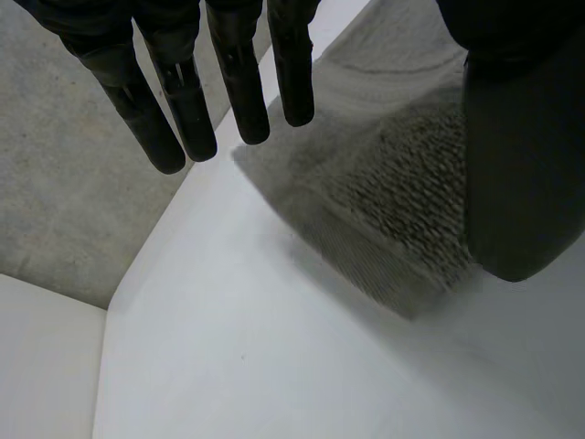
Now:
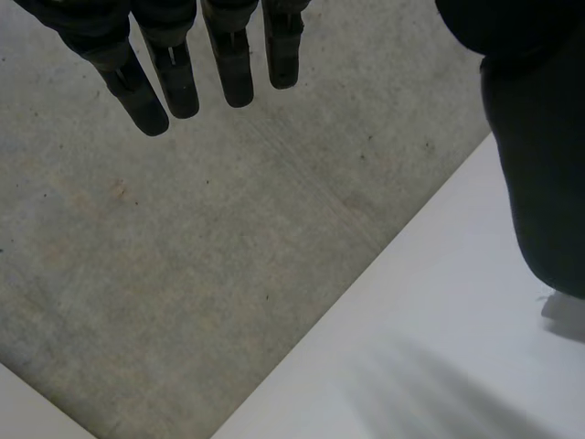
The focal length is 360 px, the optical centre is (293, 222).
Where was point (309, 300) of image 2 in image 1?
[210, 91]
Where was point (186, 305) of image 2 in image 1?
[61, 114]
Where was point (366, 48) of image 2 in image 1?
out of view
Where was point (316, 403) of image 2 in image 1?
[228, 166]
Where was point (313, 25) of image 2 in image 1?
out of view
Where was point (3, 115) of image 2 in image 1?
out of view
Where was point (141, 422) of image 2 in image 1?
[54, 253]
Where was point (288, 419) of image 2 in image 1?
[203, 194]
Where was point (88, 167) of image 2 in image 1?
out of view
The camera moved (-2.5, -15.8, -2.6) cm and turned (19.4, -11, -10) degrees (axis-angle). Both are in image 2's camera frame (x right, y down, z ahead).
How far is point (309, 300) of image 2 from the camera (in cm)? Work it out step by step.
Match in image 1: (210, 91)
Lens distortion: small
With the camera's turn undone = (210, 91) rotated by (-19.4, 11, 10) degrees = (295, 214)
Shift in y = 214 - 300 = -86 px
Pixels from centre = 214 - 222 = -8 px
Depth = (focal length * move down - pixels from centre * move ahead) / shift = (360 * (-15.8) - (-8) * (-2.6)) / (-86) = (-5688 - 20.8) / (-86) = -5708.8 / (-86) = 66.4 cm
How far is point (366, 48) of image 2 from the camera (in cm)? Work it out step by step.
Match in image 1: out of view, so can't triangulate
Depth ≈ 66.6 cm
